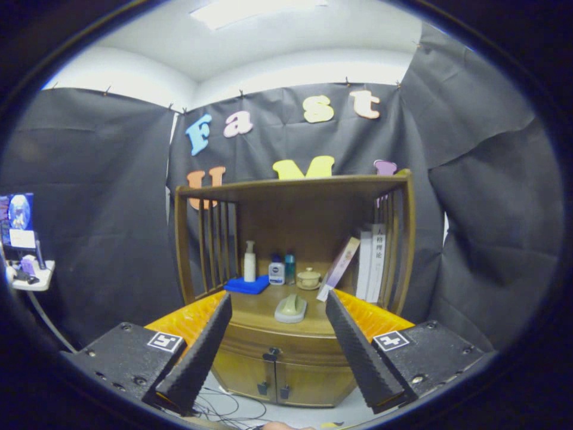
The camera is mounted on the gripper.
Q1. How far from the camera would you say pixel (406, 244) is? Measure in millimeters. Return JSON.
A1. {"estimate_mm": 303}

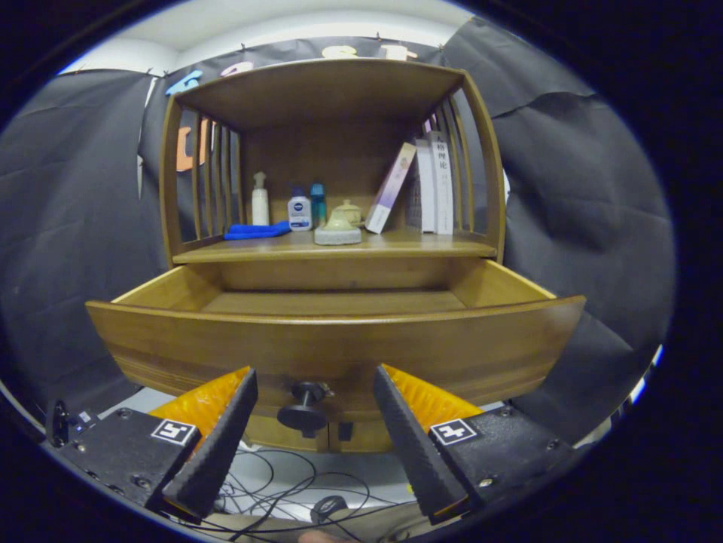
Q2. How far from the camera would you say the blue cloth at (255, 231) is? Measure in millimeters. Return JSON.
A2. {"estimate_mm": 515}

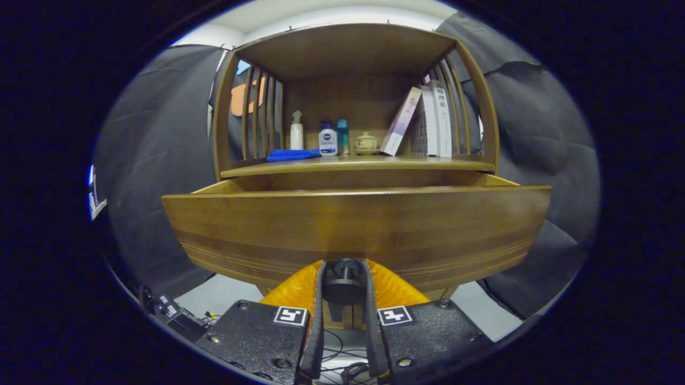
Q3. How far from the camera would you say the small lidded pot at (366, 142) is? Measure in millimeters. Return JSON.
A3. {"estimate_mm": 498}

